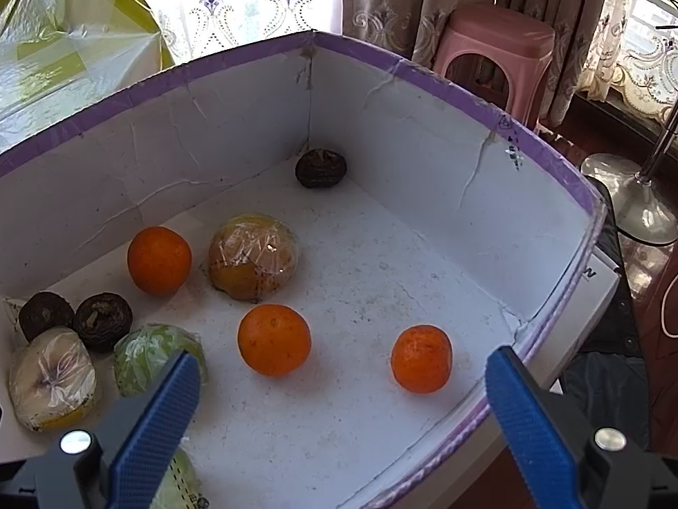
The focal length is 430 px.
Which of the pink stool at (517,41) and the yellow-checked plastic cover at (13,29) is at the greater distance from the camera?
pink stool
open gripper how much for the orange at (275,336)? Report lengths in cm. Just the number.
4.0
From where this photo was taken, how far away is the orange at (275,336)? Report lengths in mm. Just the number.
219
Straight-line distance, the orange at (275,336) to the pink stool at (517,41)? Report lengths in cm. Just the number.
99.6
